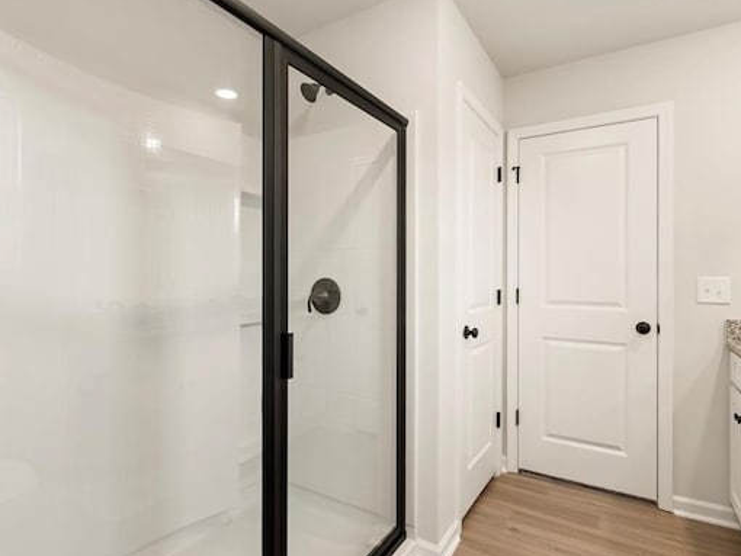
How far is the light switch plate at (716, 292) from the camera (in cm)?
206.2
